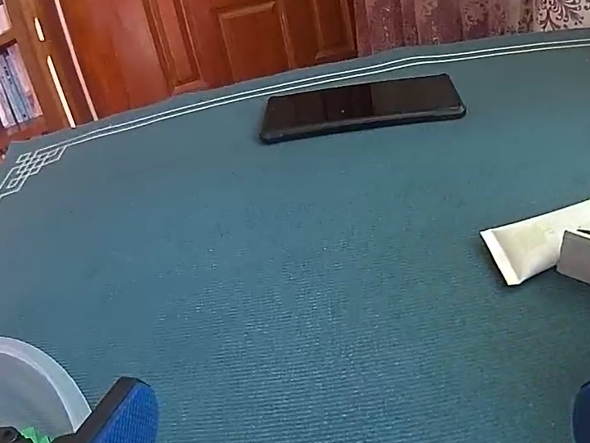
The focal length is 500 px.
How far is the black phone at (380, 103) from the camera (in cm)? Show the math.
Real size: about 16.5 cm
Endpoints: (262, 119), (458, 94)
Size in the image = sqrt((458 - 262)^2 + (119 - 94)^2) = 198 px
Distance = focal length * real size / size in the image = 500 * 16.5 / 198 = 41.7 cm
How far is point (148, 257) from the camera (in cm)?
30.0
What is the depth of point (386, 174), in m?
0.337
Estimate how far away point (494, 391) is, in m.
0.201
